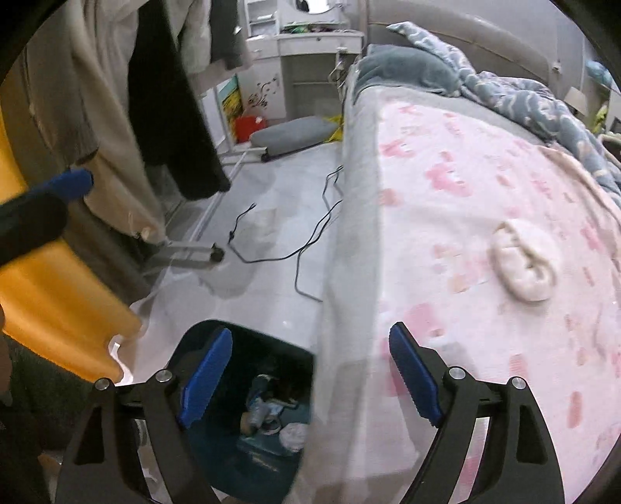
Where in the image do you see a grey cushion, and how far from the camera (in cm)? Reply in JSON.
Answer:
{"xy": [291, 134], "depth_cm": 113.6}

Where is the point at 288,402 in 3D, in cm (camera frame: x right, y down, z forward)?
(-4.8, 31.0, 45.6)

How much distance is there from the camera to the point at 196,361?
0.263ft

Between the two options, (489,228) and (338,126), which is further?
(338,126)

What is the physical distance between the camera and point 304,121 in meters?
1.216

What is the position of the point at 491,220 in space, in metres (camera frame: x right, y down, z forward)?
(0.176, -0.039, 0.179)

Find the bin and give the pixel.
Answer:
(217, 458)

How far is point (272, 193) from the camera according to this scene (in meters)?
0.957

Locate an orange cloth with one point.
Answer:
[47,302]

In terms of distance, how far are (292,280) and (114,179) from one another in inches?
20.86

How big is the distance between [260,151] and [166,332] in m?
0.952

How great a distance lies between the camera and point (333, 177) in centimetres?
99.4

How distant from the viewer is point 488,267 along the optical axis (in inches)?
5.89

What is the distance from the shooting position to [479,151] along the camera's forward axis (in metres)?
0.277

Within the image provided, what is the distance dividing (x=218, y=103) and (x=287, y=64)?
0.606m

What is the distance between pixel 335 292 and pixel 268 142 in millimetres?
1120

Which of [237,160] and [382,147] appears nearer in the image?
[382,147]

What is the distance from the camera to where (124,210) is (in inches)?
15.00

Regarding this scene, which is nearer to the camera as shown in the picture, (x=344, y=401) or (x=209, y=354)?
(x=209, y=354)

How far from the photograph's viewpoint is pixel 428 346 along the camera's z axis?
12.3 centimetres
